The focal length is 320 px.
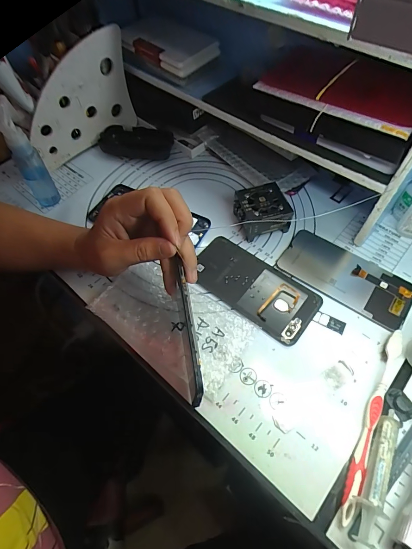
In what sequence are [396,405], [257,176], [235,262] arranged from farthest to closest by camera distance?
[257,176] > [235,262] > [396,405]

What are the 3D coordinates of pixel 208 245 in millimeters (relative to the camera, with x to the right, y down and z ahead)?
(3, -36, 401)

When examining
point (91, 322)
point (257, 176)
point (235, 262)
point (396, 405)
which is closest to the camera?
point (396, 405)

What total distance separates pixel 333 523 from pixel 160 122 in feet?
1.68

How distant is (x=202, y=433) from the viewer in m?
0.72

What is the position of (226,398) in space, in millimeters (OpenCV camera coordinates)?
(20, 120, 310)

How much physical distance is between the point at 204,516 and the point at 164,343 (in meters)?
0.72

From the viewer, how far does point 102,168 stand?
1.552 ft

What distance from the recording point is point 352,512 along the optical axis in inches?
10.02

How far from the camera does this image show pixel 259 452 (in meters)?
0.28

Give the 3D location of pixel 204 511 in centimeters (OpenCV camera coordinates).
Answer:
(-0.3, 60.6, 81.8)

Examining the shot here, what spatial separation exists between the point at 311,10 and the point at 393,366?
0.33 metres

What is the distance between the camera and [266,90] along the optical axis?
1.102 feet

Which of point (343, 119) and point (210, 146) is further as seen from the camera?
point (210, 146)

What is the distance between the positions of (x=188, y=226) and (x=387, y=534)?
0.30 meters

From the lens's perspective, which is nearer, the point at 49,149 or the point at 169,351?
the point at 169,351

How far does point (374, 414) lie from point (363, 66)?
1.158ft

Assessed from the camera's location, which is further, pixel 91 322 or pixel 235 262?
pixel 91 322

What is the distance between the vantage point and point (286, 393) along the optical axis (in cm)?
31.2

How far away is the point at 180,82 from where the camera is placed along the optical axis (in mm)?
409

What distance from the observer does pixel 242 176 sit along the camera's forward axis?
1.480 ft

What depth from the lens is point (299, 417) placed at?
0.30 metres

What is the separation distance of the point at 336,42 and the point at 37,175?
0.36 metres
